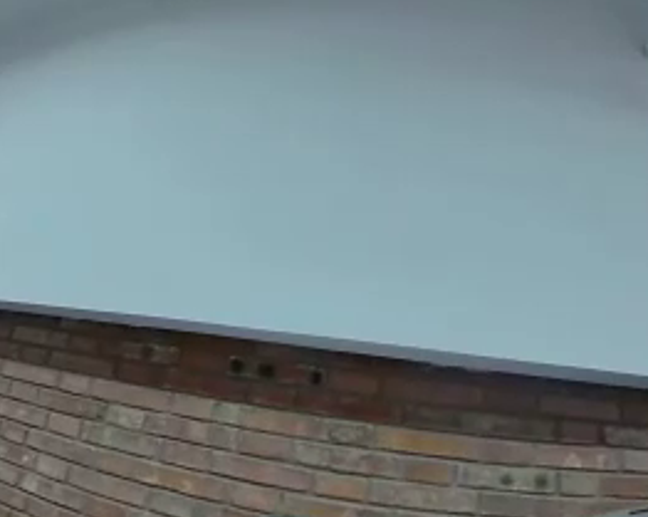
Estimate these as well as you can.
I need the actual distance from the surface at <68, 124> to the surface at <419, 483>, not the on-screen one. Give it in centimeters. The surface at <68, 124> and the surface at <419, 483> are 153.2 centimeters apart.
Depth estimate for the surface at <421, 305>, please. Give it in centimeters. Relative to the camera, the surface at <421, 305> sits at a depth of 77.4 centimeters.
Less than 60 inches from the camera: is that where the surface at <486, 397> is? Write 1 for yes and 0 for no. 1
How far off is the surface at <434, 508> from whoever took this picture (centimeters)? The surface at <434, 508> sits 67.2 centimeters from the camera.
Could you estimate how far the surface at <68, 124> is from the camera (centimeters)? From where the picture was taken, the surface at <68, 124> is about 114.2 centimeters away.
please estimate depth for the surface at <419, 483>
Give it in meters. The z-distance from the camera to the surface at <419, 483> is 0.700 meters.
